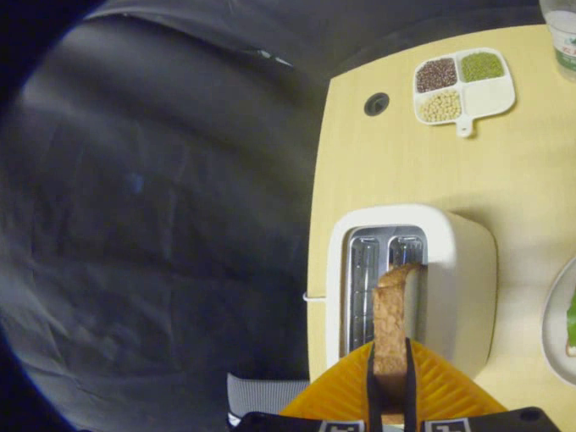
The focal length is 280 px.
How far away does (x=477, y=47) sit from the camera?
0.318 metres

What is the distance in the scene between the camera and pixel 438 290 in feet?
0.518

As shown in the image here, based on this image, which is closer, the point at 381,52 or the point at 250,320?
the point at 381,52

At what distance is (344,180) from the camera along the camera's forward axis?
486 millimetres

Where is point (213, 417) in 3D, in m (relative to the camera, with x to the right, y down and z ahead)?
(-0.334, 0.691, 0.649)

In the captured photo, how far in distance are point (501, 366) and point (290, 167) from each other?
64.4 centimetres

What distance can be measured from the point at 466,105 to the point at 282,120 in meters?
0.445

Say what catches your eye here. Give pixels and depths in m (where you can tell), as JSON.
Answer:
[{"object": "toaster", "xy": [439, 279], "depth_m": 0.159}, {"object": "pale worktop", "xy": [566, 169], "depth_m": 0.194}, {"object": "water bottle", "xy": [568, 25]}]

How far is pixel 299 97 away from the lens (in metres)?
0.651

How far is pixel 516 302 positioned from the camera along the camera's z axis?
0.221m

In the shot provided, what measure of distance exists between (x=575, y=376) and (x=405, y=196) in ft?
1.209

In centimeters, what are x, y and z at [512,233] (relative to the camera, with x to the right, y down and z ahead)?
(25.2, 1.9, 24.2)

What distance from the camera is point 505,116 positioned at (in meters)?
0.268

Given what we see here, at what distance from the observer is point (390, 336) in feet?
0.362

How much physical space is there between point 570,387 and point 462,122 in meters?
0.432

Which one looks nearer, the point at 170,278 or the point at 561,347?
the point at 561,347

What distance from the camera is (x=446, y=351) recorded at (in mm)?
144

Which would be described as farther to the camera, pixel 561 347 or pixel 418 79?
pixel 418 79
